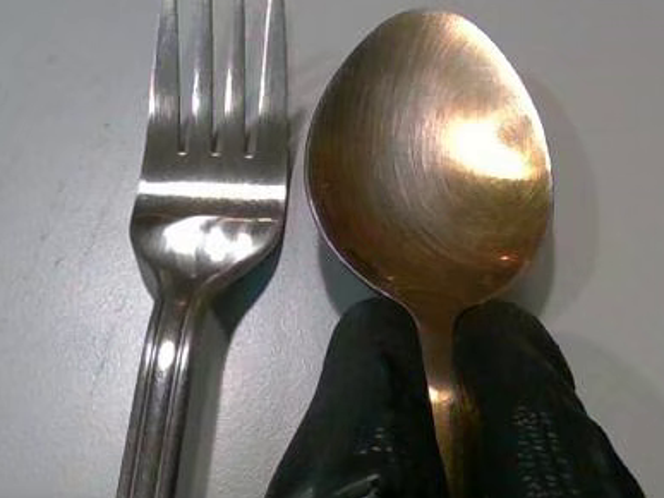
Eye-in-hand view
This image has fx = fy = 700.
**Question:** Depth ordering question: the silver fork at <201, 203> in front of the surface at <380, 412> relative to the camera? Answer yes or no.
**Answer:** no

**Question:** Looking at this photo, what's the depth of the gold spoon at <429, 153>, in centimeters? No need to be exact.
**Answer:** 11 centimeters

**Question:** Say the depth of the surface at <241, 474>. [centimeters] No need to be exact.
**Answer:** 11 centimeters

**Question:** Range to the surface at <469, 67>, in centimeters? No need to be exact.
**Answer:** 12 centimeters

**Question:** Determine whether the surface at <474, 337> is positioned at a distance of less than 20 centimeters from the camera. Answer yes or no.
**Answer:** yes

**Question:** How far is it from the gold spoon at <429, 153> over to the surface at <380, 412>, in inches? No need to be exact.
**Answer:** 2 inches

